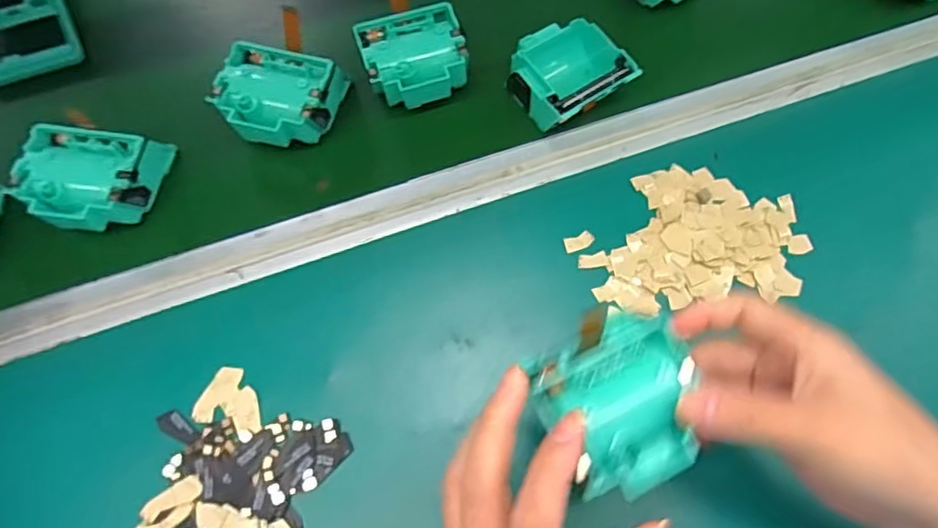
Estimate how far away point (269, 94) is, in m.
0.417
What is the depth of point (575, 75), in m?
0.430
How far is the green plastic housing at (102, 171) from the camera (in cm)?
41.5
